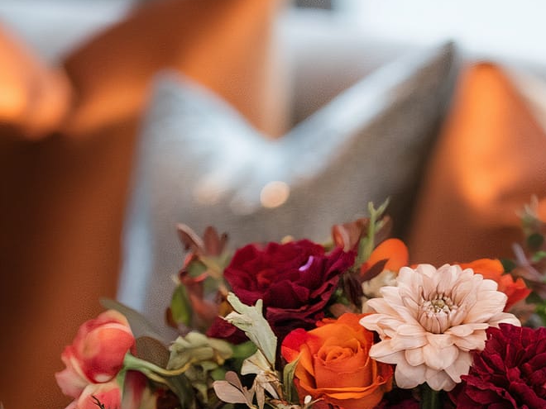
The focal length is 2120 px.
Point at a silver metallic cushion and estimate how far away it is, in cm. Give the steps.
Position in the image: (275, 172)
Edges: (126, 224), (447, 100)
Size in the image = √((447 - 126)² + (224 - 100)²) = 344 px
True size ≈ 35.0 cm
Depth = focal length · true size / size in the image = 2120 · 35.0 / 344 = 215.7 cm
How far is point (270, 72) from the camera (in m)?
2.42
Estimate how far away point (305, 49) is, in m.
2.46
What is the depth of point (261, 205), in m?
2.11
